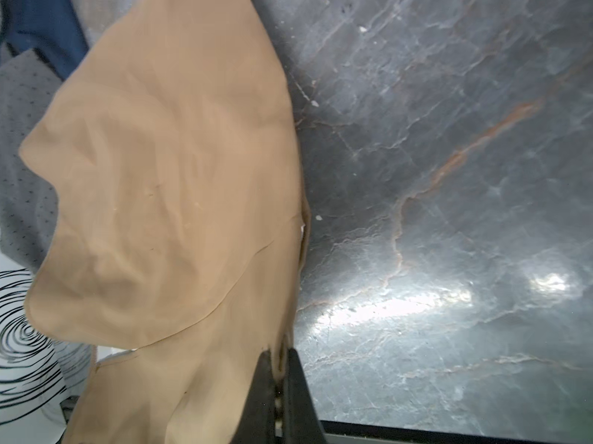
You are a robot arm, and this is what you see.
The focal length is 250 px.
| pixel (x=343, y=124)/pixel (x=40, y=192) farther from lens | pixel (x=40, y=192) |
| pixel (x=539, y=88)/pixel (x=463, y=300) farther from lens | pixel (x=463, y=300) |
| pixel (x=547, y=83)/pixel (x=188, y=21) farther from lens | pixel (x=188, y=21) |
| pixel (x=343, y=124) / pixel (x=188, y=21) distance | 0.145 meters |
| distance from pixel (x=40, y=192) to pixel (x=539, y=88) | 0.586 meters |
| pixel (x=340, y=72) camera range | 0.168 meters |
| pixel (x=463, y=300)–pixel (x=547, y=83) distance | 0.112 meters |
